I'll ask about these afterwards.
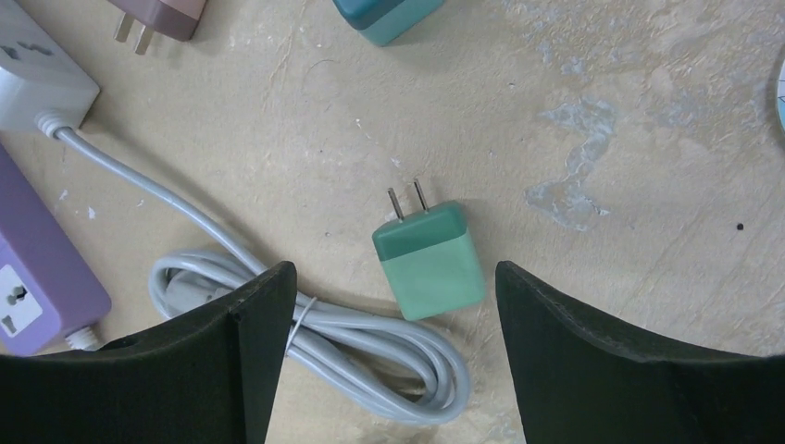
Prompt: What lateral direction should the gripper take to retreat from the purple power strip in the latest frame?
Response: Right.

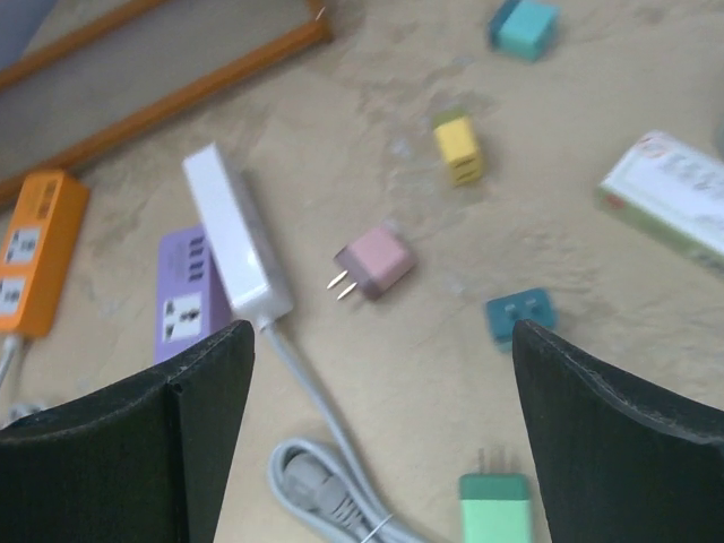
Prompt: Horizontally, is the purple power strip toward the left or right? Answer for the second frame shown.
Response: Left.

